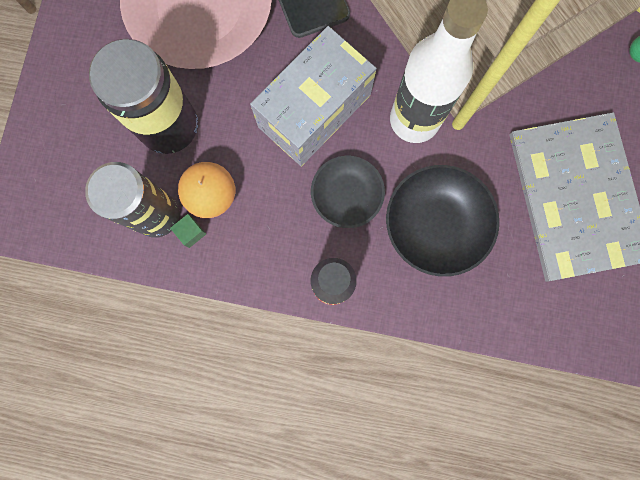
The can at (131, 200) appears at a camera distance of 49 centimetres.
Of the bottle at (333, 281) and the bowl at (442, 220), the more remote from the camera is the bowl.
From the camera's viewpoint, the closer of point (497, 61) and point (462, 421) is point (497, 61).
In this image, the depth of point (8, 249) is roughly 62 centimetres.
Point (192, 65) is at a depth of 62 centimetres.
